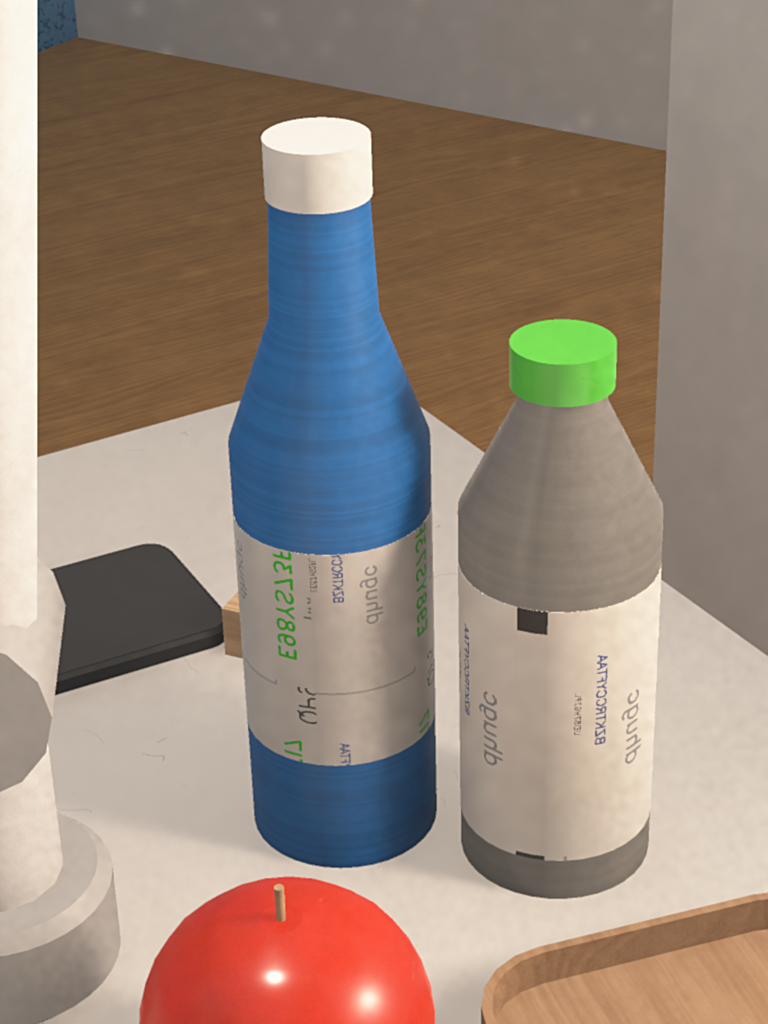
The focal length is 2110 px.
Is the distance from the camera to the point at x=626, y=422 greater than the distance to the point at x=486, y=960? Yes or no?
yes
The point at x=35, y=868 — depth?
59.9 cm
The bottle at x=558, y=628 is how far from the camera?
60.2 cm
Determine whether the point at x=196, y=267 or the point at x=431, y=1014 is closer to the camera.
the point at x=431, y=1014
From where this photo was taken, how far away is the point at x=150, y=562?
81.8 cm
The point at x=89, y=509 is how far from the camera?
87.3 cm
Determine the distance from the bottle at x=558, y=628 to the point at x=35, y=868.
16.4 cm
